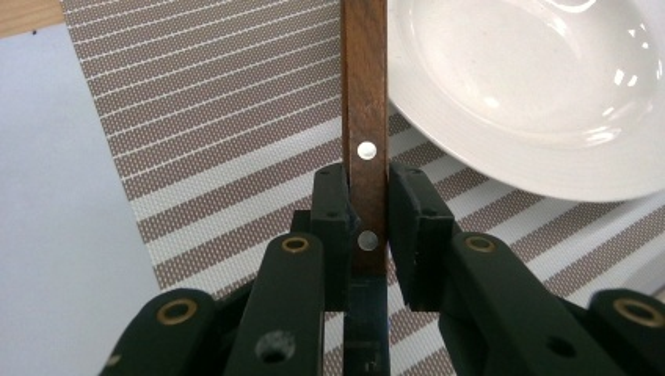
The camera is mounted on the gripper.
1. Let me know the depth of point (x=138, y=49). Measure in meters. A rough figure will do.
approximately 0.19 meters
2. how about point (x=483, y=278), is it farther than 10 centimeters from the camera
nope
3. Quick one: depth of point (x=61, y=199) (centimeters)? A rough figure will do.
approximately 16 centimeters
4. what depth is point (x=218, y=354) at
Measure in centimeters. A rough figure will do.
approximately 6 centimeters
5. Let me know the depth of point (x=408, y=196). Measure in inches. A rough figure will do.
approximately 3 inches
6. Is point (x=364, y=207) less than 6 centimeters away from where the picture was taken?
nope
